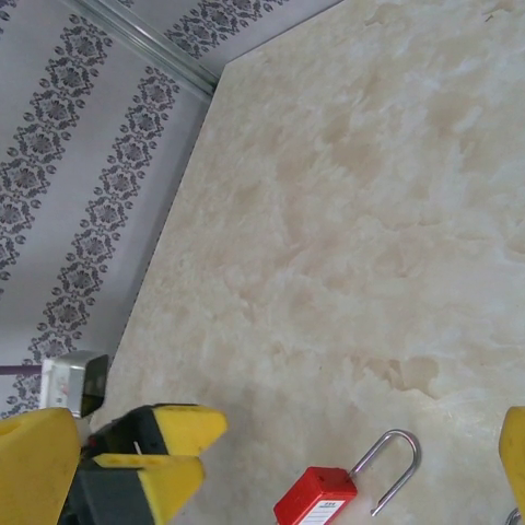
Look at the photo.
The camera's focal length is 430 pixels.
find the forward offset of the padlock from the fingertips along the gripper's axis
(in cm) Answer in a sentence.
Along the tool axis, the padlock sits beyond the tool tip by 11.8 centimetres.
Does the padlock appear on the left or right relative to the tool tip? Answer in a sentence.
The padlock is positioned to the gripper's right.
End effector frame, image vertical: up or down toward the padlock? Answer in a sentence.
To line up on the padlock, the camera view shows the gripper should go down.
